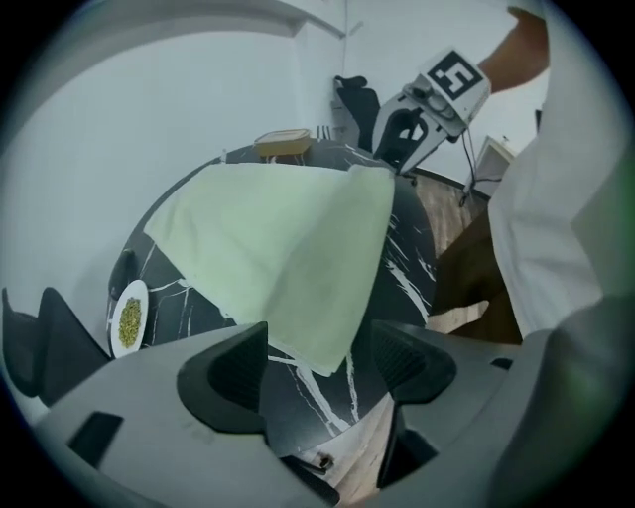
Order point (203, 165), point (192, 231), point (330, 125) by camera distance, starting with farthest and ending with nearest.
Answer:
point (330, 125) → point (203, 165) → point (192, 231)

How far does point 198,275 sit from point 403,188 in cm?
38.2

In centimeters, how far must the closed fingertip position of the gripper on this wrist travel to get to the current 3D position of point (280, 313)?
6.3

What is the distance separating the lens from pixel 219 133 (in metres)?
0.522

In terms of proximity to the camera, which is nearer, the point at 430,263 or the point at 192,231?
the point at 430,263

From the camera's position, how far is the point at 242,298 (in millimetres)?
160

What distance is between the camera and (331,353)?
0.125 metres

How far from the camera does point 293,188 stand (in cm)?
27.0

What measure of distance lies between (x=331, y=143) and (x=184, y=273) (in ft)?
1.655

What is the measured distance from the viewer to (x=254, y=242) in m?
0.202

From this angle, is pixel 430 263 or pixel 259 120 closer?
pixel 430 263

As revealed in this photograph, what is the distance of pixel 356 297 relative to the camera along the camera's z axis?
153 millimetres

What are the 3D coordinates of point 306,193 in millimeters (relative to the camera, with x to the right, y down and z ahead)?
(-25, -105, 254)

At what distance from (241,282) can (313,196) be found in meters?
0.176

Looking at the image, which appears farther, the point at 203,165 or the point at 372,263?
the point at 203,165

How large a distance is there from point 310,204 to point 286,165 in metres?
0.182

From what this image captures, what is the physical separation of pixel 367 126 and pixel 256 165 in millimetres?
1169

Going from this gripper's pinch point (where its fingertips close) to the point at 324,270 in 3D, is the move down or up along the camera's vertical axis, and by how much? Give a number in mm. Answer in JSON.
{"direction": "up", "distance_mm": 33}

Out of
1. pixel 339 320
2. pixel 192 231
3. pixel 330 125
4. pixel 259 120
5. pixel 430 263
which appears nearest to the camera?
pixel 339 320

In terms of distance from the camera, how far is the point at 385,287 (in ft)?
0.523

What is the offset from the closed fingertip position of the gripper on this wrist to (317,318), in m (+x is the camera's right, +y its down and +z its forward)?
(-0.010, 0.013, 0.032)

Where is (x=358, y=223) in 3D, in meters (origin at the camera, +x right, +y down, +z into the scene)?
(0.055, -0.042, 0.207)

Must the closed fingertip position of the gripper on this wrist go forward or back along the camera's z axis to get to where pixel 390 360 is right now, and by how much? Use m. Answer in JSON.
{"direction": "back", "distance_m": 0.045}

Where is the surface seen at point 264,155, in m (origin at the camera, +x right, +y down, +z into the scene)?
(-0.167, -0.294, 0.388)

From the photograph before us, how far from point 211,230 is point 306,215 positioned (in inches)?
6.73

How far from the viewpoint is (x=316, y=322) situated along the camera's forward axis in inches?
5.52

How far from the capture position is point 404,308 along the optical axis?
14.5cm
